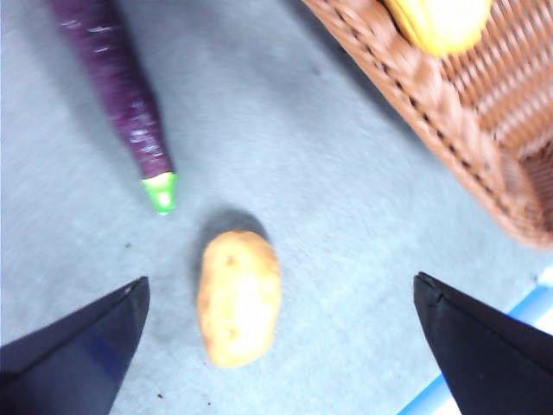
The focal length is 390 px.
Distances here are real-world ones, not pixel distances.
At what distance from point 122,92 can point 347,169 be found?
0.175 meters

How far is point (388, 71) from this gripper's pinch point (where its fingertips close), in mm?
176

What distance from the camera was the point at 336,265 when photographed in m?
0.326

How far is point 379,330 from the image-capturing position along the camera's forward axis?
33.4 cm

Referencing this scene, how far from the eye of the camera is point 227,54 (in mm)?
301

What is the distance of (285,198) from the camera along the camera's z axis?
31.6cm

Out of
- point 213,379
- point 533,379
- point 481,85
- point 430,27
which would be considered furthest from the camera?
point 213,379

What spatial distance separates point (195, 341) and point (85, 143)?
0.179m

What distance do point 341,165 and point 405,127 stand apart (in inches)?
2.36

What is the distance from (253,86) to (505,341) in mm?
260

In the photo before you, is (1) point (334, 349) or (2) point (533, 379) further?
(1) point (334, 349)

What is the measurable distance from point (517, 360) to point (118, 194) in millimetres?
287

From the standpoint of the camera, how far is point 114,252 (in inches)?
12.22

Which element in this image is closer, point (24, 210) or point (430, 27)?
point (430, 27)

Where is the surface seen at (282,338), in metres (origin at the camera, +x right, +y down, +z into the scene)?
(0.000, 0.109, 0.329)

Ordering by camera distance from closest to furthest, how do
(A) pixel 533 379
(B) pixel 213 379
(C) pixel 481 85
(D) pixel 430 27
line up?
(A) pixel 533 379
(D) pixel 430 27
(C) pixel 481 85
(B) pixel 213 379

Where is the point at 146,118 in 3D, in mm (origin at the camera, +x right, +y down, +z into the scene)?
(-93, -61, 268)

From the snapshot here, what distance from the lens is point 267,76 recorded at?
0.999 feet

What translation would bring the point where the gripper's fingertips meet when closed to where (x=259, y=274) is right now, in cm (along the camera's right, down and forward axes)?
(-1.6, 1.9, 13.6)

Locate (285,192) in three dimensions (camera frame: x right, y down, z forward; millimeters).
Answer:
(2, -13, 315)

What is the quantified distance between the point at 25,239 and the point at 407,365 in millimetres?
327

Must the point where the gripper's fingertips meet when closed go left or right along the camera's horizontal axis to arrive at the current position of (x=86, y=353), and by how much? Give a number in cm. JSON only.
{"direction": "left", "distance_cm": 4.7}

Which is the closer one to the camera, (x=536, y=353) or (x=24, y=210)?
(x=536, y=353)

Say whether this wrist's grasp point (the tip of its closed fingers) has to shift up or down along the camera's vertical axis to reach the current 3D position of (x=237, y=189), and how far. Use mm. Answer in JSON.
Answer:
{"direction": "up", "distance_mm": 41}

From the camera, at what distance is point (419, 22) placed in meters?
0.246

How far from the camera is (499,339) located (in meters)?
0.089

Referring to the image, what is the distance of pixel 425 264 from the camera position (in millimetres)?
332
